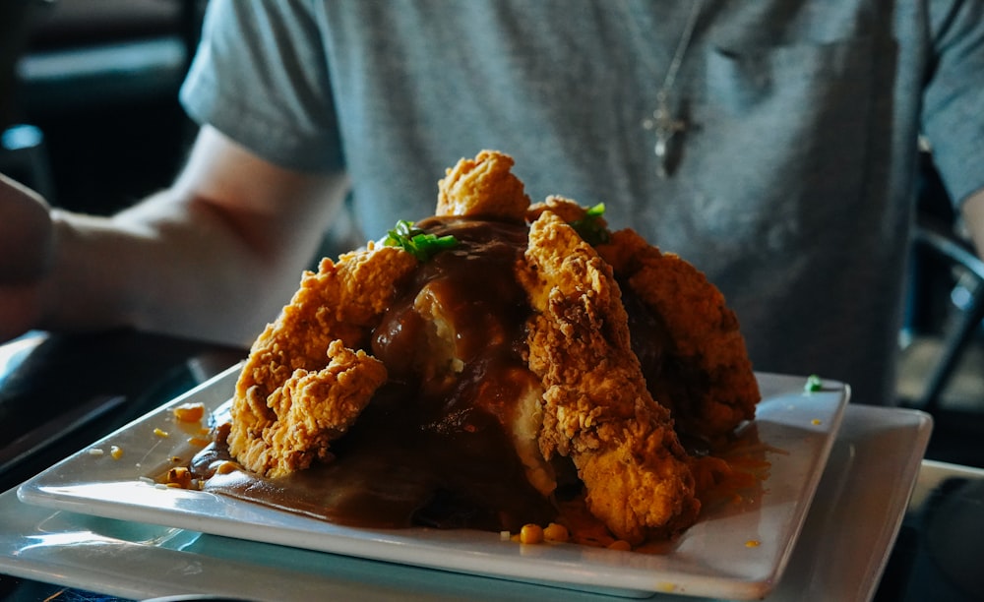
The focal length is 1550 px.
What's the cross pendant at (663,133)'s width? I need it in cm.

About 2.5 centimetres, judging by the image.

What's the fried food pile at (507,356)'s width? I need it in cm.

About 17.6 centimetres, judging by the image.

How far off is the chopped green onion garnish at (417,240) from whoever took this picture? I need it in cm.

The camera is 57.0 centimetres from the chopped green onion garnish at (417,240).

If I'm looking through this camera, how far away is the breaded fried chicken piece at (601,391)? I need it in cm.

Close to 52.7 centimetres.

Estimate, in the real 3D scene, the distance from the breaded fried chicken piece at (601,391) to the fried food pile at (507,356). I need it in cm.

Around 3.8 centimetres.

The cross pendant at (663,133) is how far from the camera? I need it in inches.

Somewhere near 35.6 inches.

